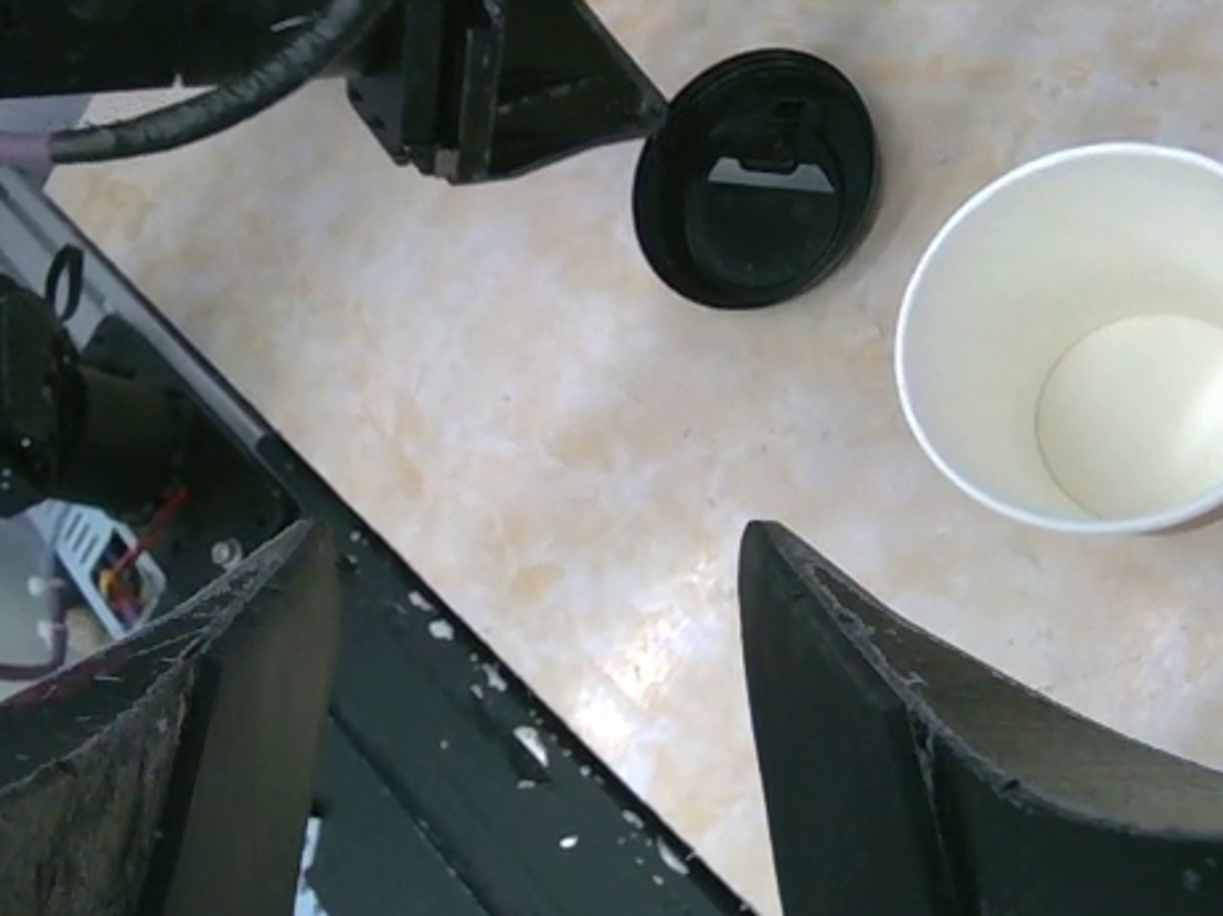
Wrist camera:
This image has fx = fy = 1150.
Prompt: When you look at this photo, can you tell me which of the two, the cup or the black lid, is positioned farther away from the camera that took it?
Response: The black lid

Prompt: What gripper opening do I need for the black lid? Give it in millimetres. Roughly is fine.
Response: About 85 millimetres

